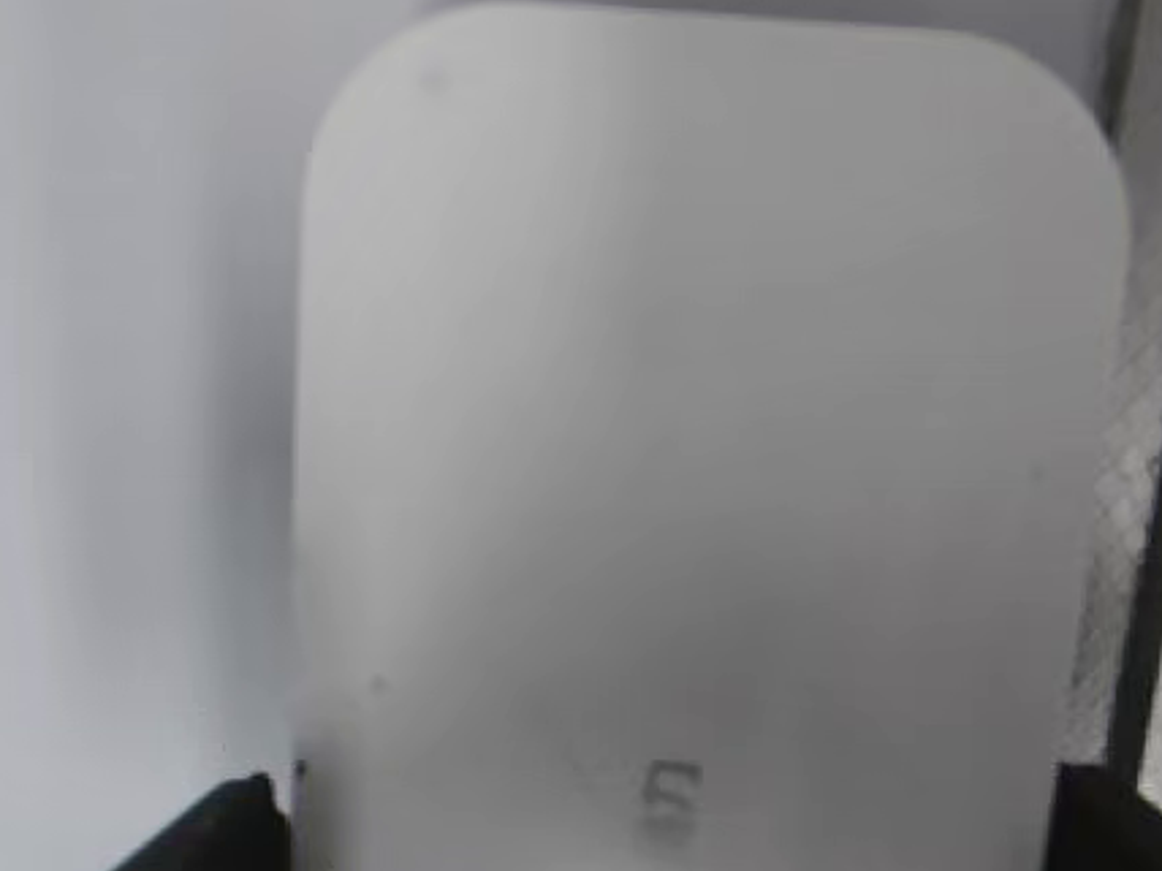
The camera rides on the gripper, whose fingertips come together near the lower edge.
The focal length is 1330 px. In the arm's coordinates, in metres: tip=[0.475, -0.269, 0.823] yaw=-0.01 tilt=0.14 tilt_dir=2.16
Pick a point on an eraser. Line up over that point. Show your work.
Eraser: pixel (688, 522)
Spot straight below the gripper: (653, 859)
Error right in the image ~ 0.004 m
Error up in the image ~ 0.034 m
Image right, in the arm's axes = (cos(yaw), sin(yaw)) = (cos(-0.01), sin(-0.01)) = (1.000, -0.010)
Image up, in the arm's axes = (-sin(yaw), cos(yaw)) = (0.010, 1.000)
Move = error right * image right + error up * image up = 0.004 * (1.000, -0.010) + 0.034 * (0.010, 1.000) = (0.004, 0.034) m
Target = tip + move = (0.475, -0.269) + (0.004, 0.034) = (0.479, -0.235) m
Length of the move = sqrt(0.004**2 + 0.034**2) = 0.034 m
Already lined up (within 0.02 m)? 0.034 >= 0.02, so no
